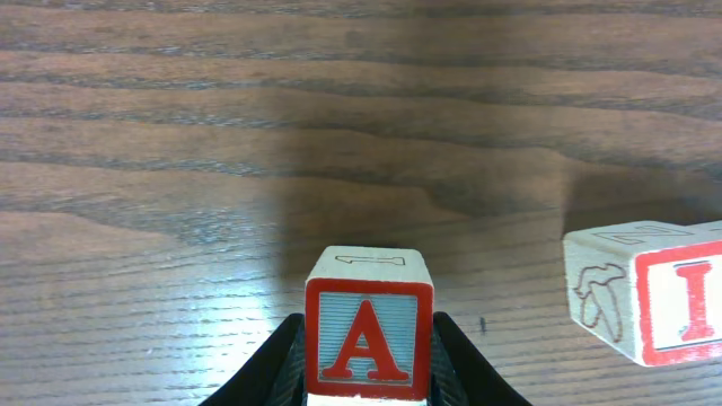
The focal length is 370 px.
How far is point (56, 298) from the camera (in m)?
0.11
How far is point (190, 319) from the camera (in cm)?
11.6
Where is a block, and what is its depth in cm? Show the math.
Position in the image: (369, 287)
Edge pixels: (306, 320), (431, 325)
Size in pixels = √((431 - 306)² + (325 - 320)²) = 125 px
Real size ≈ 2.9 cm
Depth = focal length · real size / size in pixels = 370 · 2.9 / 125 = 8.6 cm
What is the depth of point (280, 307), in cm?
11.7
